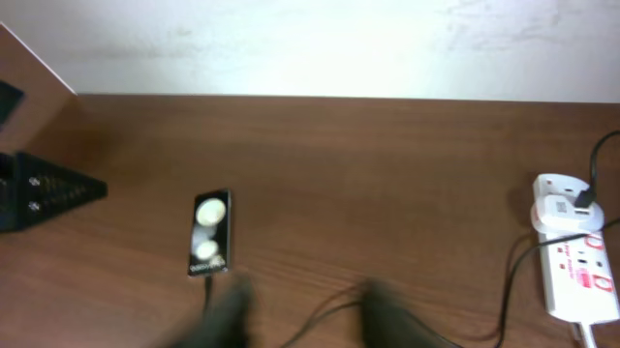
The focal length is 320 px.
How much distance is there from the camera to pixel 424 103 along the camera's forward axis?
647 mm

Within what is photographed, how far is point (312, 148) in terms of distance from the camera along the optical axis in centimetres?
63.5

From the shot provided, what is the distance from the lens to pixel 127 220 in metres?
0.618

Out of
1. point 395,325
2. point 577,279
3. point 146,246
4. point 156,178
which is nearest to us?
point 395,325

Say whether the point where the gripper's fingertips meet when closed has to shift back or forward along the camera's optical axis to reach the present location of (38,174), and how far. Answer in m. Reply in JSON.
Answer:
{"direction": "forward", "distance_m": 0.171}

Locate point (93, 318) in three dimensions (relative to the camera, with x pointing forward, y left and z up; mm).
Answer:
(505, 347, -237)

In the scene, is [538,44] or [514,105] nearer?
[538,44]

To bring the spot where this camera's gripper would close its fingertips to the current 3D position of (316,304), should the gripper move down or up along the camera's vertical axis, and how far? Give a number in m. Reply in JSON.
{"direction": "down", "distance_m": 0.154}

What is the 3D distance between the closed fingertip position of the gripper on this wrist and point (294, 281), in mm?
405

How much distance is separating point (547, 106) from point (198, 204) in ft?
2.237

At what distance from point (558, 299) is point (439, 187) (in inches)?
8.43

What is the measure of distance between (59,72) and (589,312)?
4.176 ft

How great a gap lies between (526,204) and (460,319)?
0.691 feet

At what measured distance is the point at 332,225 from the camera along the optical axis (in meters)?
0.522

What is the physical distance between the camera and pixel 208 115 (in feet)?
2.527

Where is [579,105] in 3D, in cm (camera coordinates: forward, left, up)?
(56.8, -49.7, 12.3)

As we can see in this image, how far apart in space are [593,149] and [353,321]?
0.469 meters

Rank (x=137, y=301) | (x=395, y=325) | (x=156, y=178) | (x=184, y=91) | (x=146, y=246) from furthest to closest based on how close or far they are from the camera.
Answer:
1. (x=184, y=91)
2. (x=156, y=178)
3. (x=146, y=246)
4. (x=137, y=301)
5. (x=395, y=325)

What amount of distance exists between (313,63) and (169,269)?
0.482 m

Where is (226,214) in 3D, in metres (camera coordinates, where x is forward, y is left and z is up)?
(0.571, 0.147, -0.075)

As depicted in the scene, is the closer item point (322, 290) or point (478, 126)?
point (322, 290)

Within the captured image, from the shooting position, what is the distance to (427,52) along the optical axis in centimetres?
57.2

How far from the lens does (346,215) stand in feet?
1.733

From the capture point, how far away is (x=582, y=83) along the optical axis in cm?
54.3

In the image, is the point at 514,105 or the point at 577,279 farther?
the point at 514,105

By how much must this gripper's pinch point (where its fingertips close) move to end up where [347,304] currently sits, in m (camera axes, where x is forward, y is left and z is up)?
(0.347, -0.057, -0.152)

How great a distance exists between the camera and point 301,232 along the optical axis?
0.526 meters
